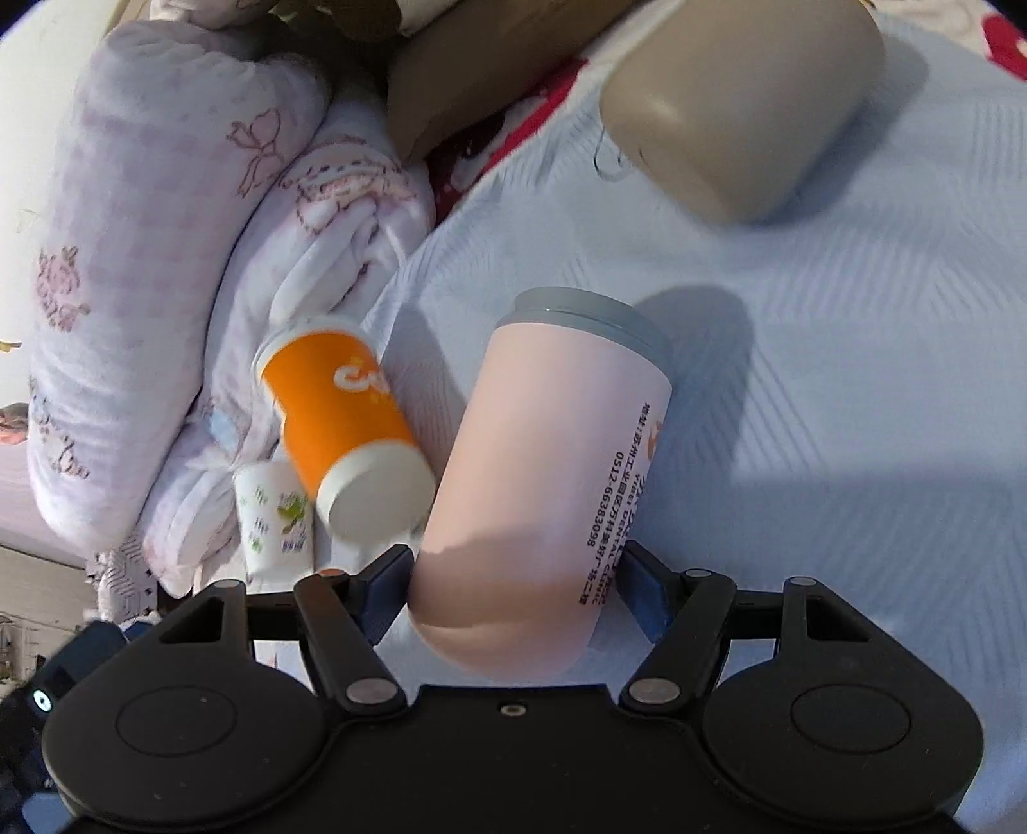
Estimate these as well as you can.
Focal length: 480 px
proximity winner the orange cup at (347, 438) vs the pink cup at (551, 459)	the pink cup
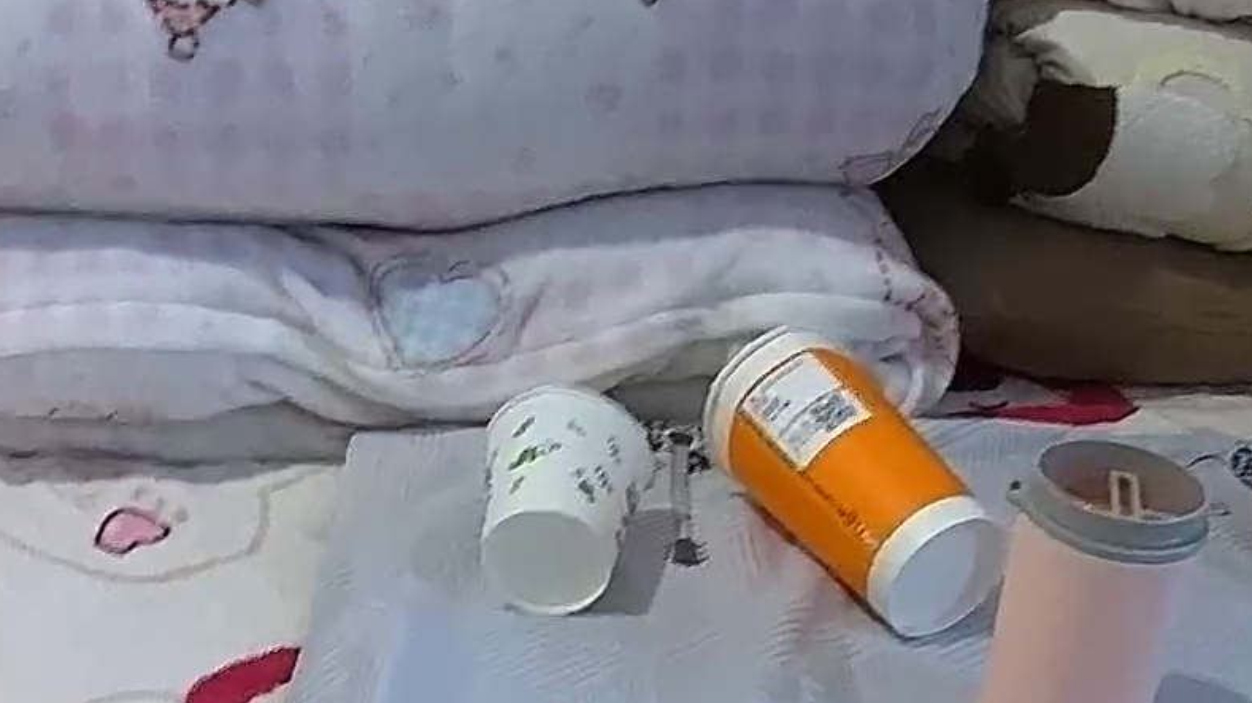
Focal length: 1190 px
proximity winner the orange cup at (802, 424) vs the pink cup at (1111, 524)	the pink cup
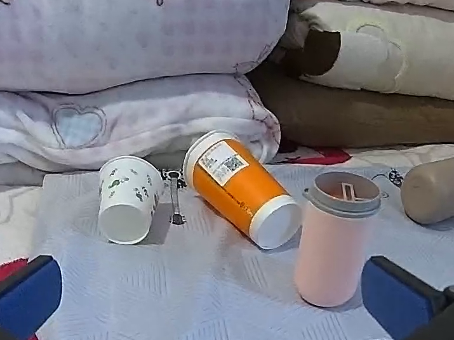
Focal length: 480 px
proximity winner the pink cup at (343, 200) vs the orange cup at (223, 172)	the pink cup
